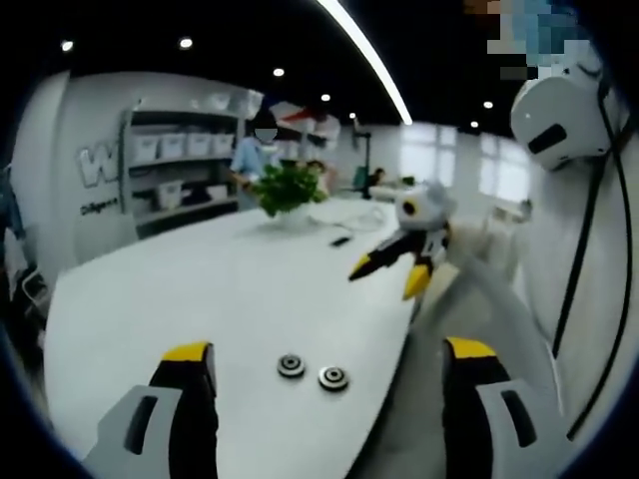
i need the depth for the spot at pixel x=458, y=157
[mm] 3842 mm
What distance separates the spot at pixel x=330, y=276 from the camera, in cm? 58.1 cm
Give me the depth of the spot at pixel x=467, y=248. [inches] 12.5 in
